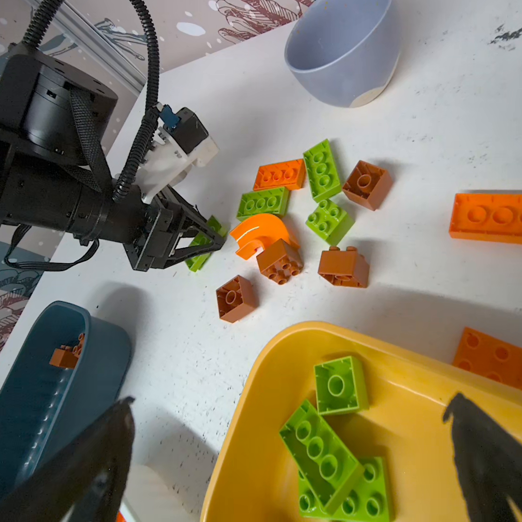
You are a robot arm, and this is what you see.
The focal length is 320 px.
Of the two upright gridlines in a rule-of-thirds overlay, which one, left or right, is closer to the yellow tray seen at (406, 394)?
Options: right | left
right
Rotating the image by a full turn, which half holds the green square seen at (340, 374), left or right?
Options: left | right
right
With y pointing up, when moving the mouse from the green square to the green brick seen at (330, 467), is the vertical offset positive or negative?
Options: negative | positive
negative
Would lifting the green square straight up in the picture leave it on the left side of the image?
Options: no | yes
no
